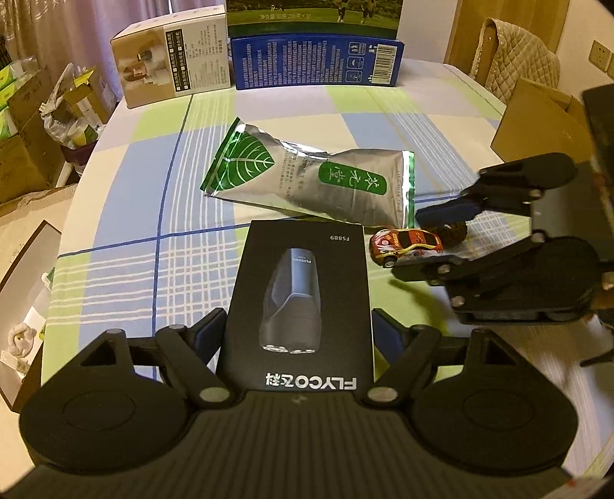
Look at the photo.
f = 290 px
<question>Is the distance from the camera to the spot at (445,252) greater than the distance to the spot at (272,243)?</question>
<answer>Yes</answer>
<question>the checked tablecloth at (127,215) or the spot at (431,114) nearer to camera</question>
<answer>checked tablecloth at (127,215)</answer>
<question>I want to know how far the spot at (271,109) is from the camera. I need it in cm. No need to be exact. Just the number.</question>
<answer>36</answer>
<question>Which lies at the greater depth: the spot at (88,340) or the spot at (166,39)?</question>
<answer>spot at (166,39)</answer>
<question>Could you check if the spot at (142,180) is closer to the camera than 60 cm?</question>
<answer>Yes</answer>
